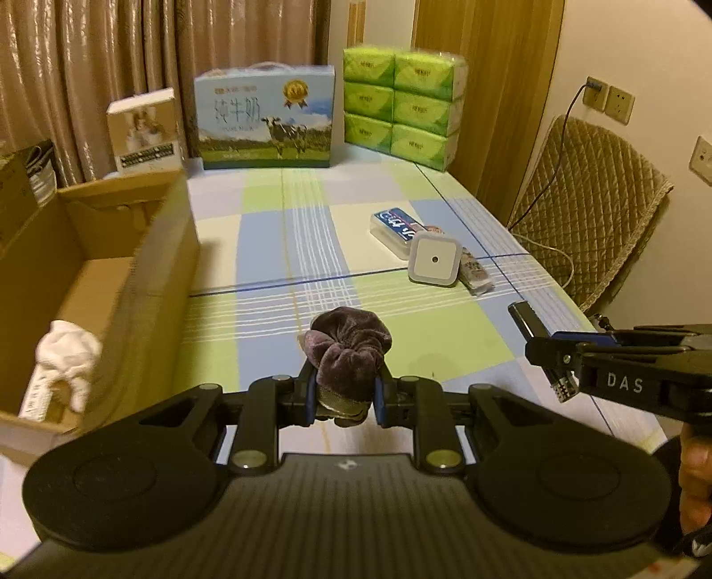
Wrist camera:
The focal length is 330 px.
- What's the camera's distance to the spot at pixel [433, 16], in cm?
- The depth is 57.8cm.
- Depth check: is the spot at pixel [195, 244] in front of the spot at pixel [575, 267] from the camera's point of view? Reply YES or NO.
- YES.
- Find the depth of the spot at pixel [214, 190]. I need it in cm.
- Depth: 57.4cm.
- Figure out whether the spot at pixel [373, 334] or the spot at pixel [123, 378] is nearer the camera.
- It looks like the spot at pixel [373, 334] is nearer.
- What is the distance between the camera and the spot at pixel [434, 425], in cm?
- Estimated at 7.5cm.
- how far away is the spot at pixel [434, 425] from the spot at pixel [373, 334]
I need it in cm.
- Somewhere around 7.3cm.
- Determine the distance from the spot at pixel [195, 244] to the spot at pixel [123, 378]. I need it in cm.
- Approximately 26.3cm.
